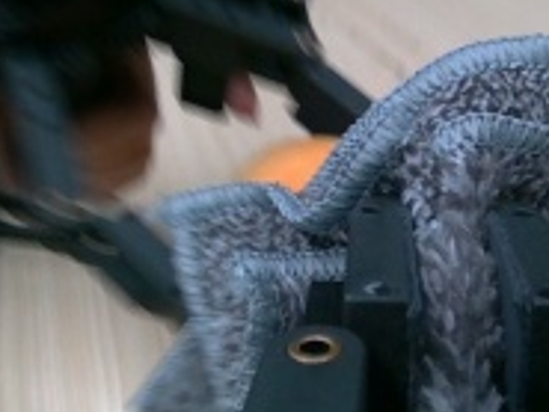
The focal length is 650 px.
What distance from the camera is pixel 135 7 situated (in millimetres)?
198

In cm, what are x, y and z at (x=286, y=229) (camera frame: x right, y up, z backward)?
(0.2, -0.4, -9.7)

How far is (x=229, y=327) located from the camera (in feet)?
0.31

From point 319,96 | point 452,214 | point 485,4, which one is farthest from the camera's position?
point 485,4

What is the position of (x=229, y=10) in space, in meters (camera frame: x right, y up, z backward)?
(-0.013, 0.058, -0.196)

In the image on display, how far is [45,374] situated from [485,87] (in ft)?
0.81

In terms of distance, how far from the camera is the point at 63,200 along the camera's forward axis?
0.522 feet

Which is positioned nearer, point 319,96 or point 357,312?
point 357,312

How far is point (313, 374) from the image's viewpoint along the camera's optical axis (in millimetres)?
65

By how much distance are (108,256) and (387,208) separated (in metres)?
0.08

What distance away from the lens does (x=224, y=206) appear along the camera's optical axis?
0.323 ft

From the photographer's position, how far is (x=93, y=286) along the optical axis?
0.32 m

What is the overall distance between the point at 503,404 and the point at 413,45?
38.3 centimetres

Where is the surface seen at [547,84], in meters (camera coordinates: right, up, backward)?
(0.042, 0.019, -0.095)

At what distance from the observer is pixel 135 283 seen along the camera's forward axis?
0.15m

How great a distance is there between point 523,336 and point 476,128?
0.107 feet

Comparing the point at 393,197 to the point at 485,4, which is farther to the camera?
the point at 485,4

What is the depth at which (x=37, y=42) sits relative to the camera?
0.605ft

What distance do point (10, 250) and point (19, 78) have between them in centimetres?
20.6

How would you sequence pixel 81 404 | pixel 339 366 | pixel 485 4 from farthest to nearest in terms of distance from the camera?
pixel 485 4 → pixel 81 404 → pixel 339 366

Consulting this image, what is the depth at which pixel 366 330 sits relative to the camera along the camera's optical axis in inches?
2.84
